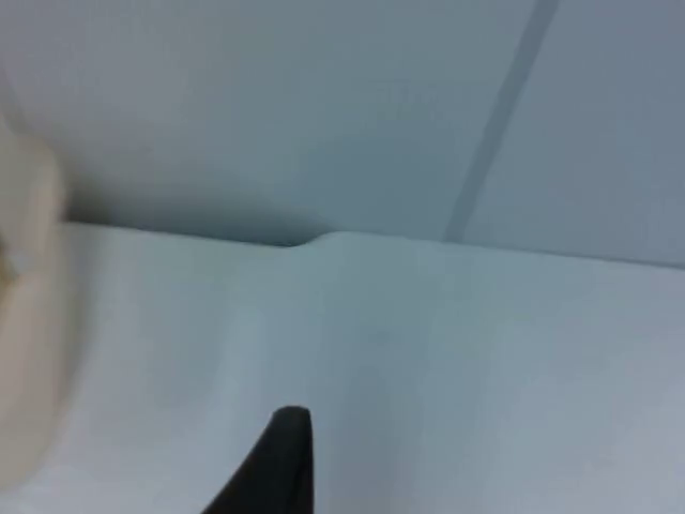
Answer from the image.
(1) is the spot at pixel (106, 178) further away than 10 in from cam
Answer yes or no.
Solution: yes
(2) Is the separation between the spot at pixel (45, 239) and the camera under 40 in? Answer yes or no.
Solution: yes
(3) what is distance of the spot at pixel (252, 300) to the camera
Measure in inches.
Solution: 23.6 in
